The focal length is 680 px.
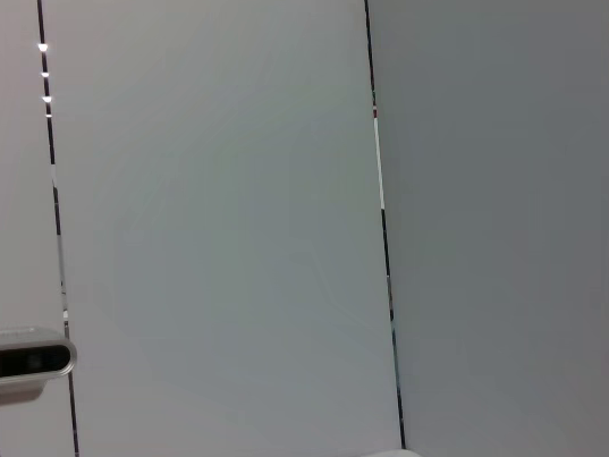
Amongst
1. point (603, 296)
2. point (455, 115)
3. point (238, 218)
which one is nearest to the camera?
point (603, 296)

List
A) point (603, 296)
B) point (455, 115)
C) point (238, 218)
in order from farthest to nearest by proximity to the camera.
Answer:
1. point (238, 218)
2. point (455, 115)
3. point (603, 296)

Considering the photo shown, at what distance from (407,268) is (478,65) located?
11.09 inches

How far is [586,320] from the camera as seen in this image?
593 mm

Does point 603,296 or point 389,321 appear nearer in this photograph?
point 603,296

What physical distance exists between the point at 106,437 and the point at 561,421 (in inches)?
19.83

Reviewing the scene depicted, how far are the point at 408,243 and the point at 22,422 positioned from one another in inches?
19.44

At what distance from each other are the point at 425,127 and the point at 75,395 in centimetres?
50.8

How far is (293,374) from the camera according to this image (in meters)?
0.878

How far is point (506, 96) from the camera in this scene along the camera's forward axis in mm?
657

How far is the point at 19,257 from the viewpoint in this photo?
78.3 centimetres

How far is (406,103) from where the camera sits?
0.830 m

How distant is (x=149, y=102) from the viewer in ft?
2.700

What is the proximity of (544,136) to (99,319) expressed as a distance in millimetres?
529

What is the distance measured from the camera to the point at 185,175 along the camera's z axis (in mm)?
836

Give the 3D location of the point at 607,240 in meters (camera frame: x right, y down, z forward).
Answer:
(0.247, 0.010, 0.561)

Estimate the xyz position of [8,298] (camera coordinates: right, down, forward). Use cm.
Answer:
(-32.9, 7.8, 78.1)

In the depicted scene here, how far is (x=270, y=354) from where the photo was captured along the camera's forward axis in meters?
0.870

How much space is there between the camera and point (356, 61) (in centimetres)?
89.9

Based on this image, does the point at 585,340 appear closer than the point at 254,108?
Yes

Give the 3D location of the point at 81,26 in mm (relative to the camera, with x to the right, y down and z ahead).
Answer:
(-257, -233, 800)

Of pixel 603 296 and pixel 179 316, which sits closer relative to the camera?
pixel 603 296

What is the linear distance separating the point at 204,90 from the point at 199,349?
31.7 centimetres
